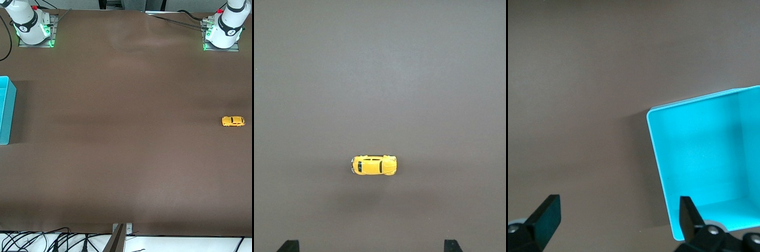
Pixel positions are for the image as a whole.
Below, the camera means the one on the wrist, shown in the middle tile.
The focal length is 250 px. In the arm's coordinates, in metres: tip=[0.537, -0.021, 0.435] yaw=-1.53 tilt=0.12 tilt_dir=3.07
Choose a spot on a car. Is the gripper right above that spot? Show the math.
Car: pixel (373, 165)
Going straight down, the gripper lands at: (386, 140)
Error right in the image ~ -0.030 m
Error up in the image ~ -0.052 m
Image right, in the arm's axes = (cos(yaw), sin(yaw)) = (cos(-1.53), sin(-1.53)) = (0.041, -0.999)
Image up, in the arm's axes = (-sin(yaw), cos(yaw)) = (0.999, 0.041)
Move = error right * image right + error up * image up = -0.030 * (0.041, -0.999) + (-0.052) * (0.999, 0.041) = (-0.053, 0.028) m
New position = tip + move = (0.537, -0.021) + (-0.053, 0.028) = (0.484, 0.007) m
Length of the move = sqrt((-0.053)**2 + 0.028**2) = 0.060 m
Lined up (within 0.02 m)? 0.060 >= 0.02, so no
